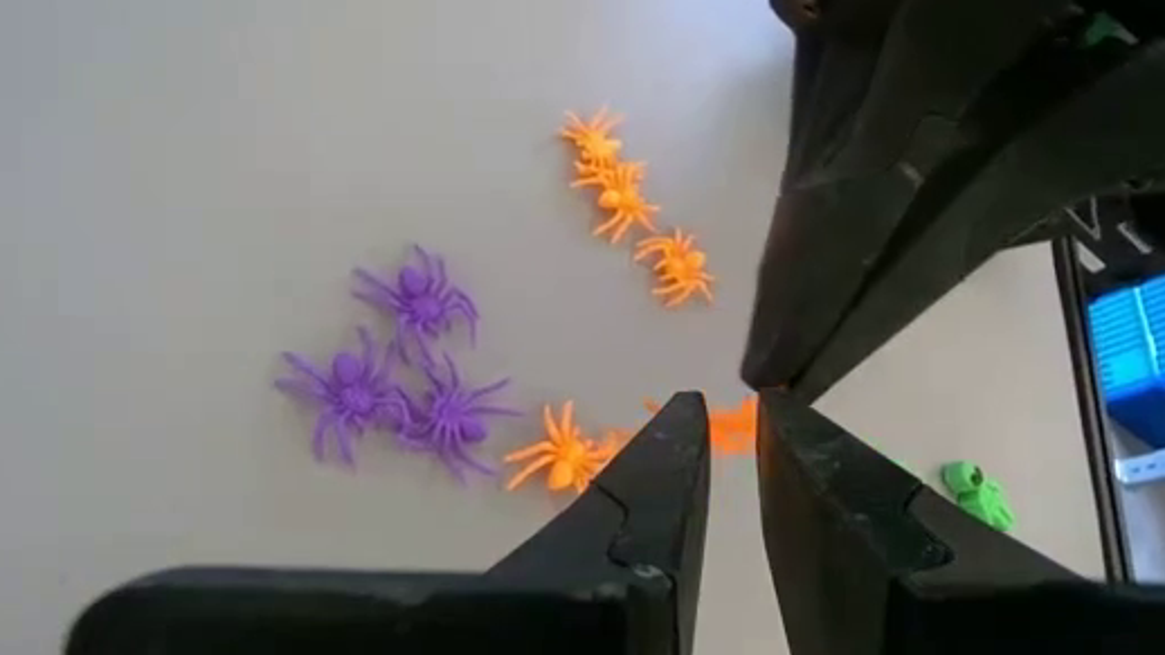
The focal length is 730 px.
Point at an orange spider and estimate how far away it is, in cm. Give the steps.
Position in the image: (682, 273)
Edges: (662, 237), (686, 298)
Size in pixels = sqrt((686 - 662)^2 + (298 - 237)^2) = 66 px
True size ≈ 2.3 cm
Depth = focal length * true size / size in pixels = 730 * 2.3 / 66 = 25.4 cm
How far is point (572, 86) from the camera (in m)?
0.266
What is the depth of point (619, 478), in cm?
7.5
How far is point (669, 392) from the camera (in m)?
0.234
